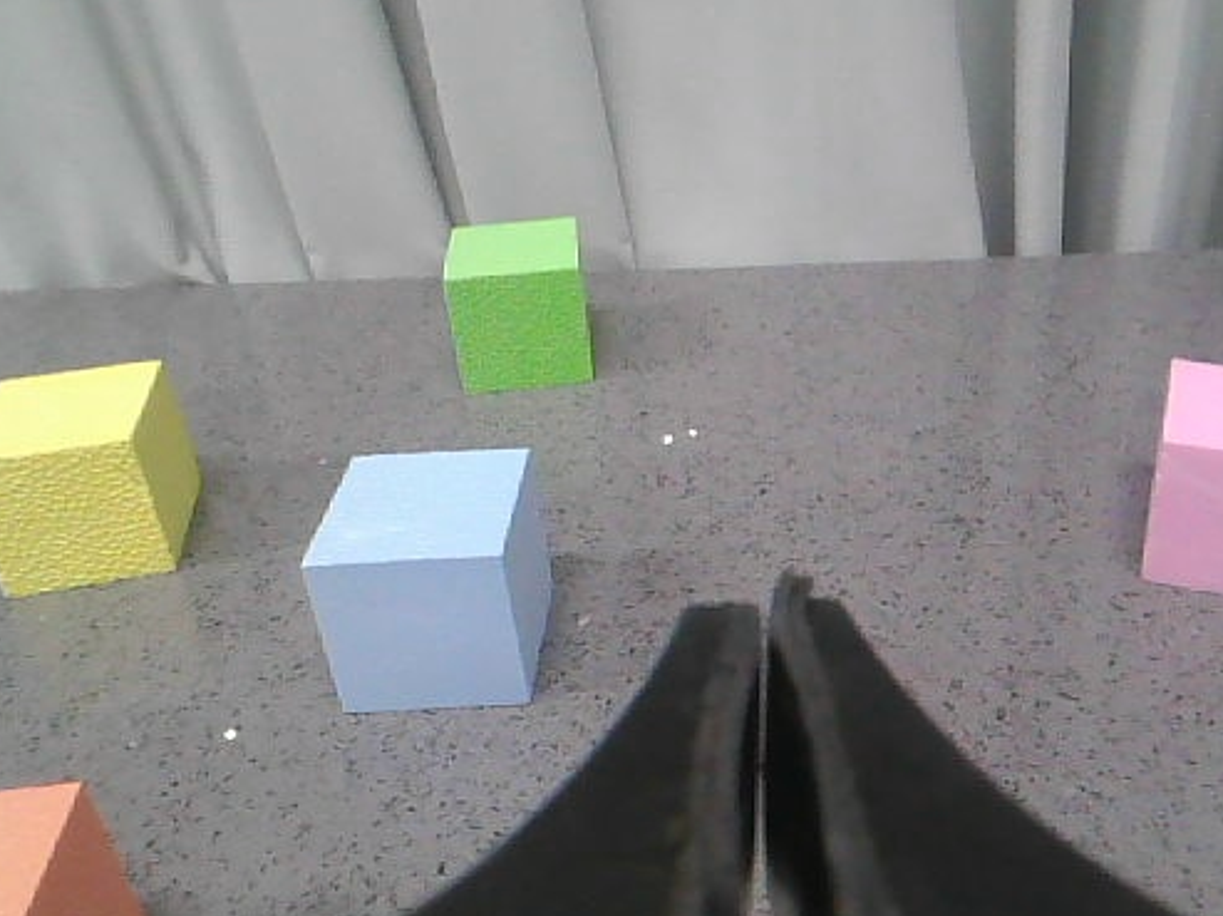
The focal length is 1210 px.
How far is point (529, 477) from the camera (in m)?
0.413
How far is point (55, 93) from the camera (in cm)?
64.7
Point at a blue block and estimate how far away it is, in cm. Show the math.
Location: (425, 567)
Edge pixels: (420, 455), (433, 706)
Span in the image = sqrt((433 - 420)^2 + (706 - 455)^2) = 251 px
Actual span ≈ 8.2 cm
Distance from the camera = focal length * actual span / span in the image = 1210 * 8.2 / 251 = 39.5 cm
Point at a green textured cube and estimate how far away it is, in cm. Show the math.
Location: (514, 274)
Edge pixels: (509, 224), (524, 385)
Span in the image = sqrt((524 - 509)^2 + (385 - 224)^2) = 162 px
Actual span ≈ 7.8 cm
Distance from the camera = focal length * actual span / span in the image = 1210 * 7.8 / 162 = 58.3 cm
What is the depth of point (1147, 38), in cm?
64.6
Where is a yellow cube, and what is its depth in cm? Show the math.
Location: (78, 460)
Edge pixels: (62, 373), (96, 581)
Span in the image = sqrt((96 - 62)^2 + (581 - 373)^2) = 211 px
Actual span ≈ 8.2 cm
Distance from the camera = focal length * actual span / span in the image = 1210 * 8.2 / 211 = 47.0 cm
